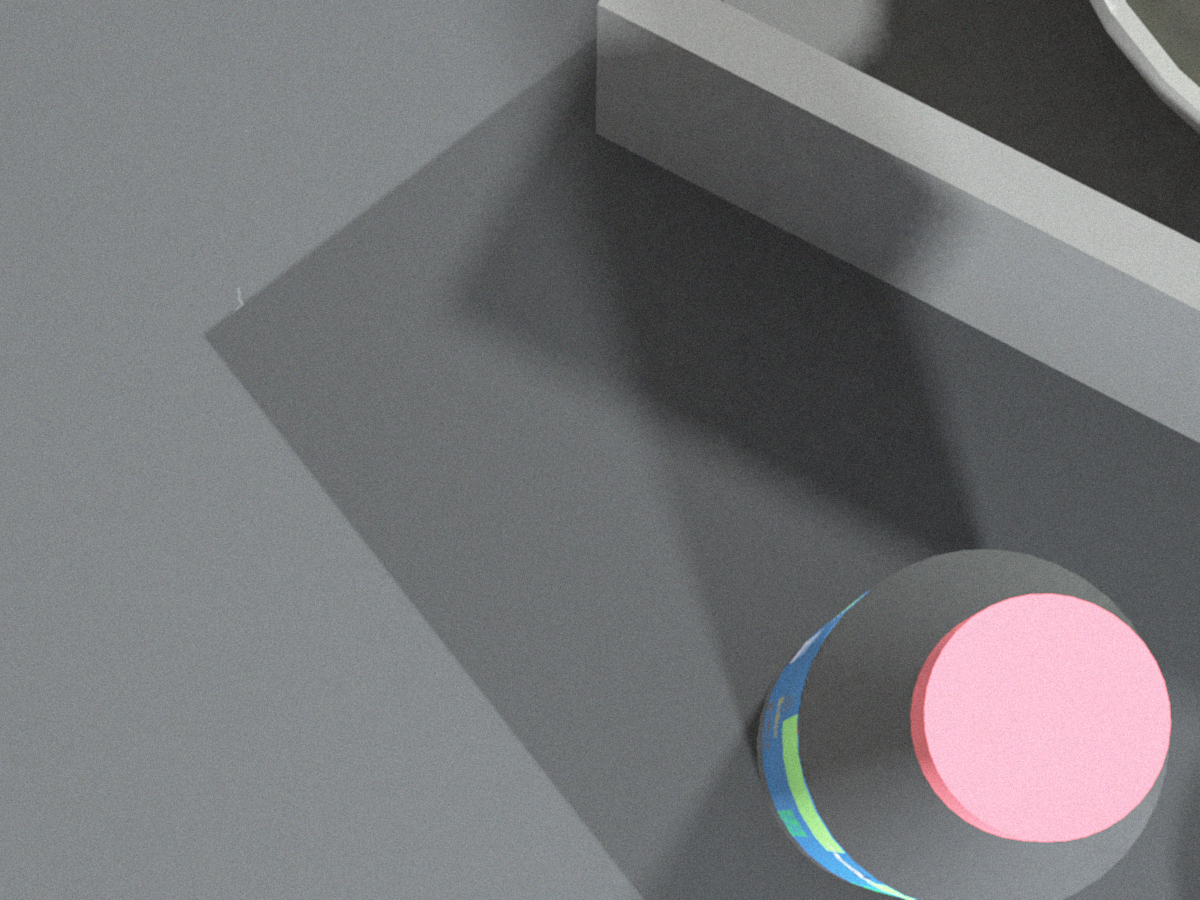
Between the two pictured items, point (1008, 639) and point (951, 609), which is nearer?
point (1008, 639)

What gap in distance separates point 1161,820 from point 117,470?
200 mm

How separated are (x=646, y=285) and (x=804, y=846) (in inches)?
4.25

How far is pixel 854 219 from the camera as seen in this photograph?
435 mm

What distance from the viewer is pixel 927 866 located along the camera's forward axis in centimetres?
33.7

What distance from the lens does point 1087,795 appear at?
30.3cm

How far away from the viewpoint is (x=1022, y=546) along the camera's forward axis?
0.457m

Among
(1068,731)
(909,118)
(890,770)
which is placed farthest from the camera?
(909,118)

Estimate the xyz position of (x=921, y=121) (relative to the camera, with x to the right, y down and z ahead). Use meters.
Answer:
(0.050, -0.051, 0.391)

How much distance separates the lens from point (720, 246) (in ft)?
1.524

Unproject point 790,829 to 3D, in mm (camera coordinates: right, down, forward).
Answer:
(33, 65, 429)

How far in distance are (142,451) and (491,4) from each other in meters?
0.106

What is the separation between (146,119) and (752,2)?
0.379 feet

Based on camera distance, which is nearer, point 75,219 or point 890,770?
point 890,770

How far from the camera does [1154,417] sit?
0.459m

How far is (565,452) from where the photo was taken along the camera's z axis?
0.459 metres

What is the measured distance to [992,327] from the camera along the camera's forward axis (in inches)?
17.97
